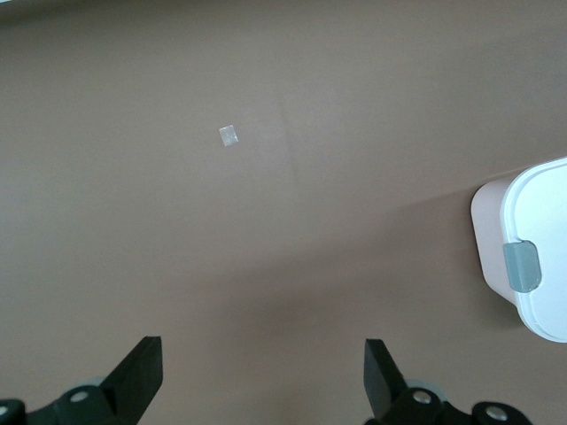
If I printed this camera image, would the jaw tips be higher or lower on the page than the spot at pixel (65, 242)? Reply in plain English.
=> The jaw tips are lower in the camera image.
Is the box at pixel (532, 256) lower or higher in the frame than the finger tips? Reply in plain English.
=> In the frame, the box at pixel (532, 256) appears higher than the finger tips.
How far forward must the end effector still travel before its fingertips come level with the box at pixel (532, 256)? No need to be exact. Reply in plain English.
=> The box at pixel (532, 256) is 27 cm ahead.
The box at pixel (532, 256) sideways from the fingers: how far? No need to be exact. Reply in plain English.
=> Best guess: 32 cm to the right.
